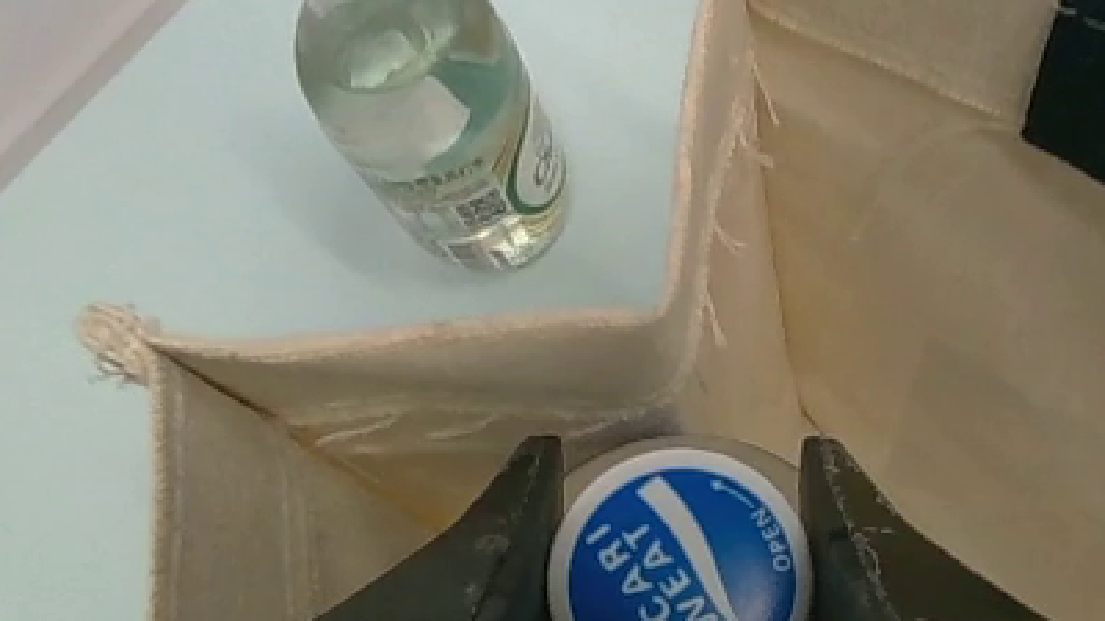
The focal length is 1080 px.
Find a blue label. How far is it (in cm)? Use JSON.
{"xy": [683, 569], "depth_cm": 12.4}
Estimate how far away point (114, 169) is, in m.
0.453
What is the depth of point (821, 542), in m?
0.123
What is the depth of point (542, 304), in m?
0.410
